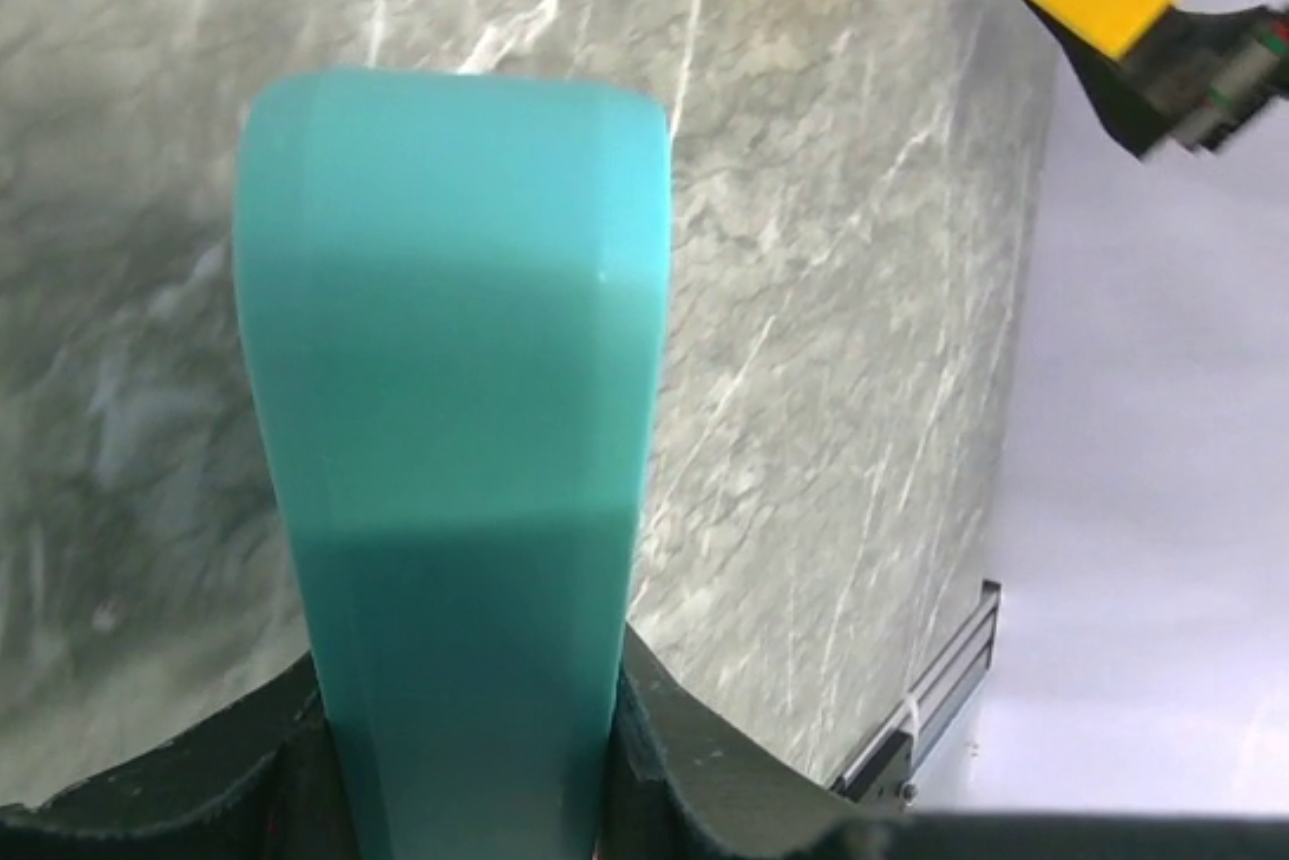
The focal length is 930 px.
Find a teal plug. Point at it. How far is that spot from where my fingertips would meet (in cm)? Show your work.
Where the fingertips would meet: at (493, 626), depth ≈ 14.9 cm
Teal plug: at (452, 239), depth ≈ 6.3 cm
Forward = object depth - fingertip depth = 6.3 - 14.9 = -8.6 cm
Right of the fingertips ≈ 0.1 cm
Down from the fingertips ≈ -3.7 cm
Straight-line distance = √(forward² + right² + down²) = √((-8.6)² + 0.1² + (-3.7)²) = 9.4 cm
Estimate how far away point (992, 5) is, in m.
0.427
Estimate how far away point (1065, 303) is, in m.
0.582
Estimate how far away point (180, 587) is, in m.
0.173
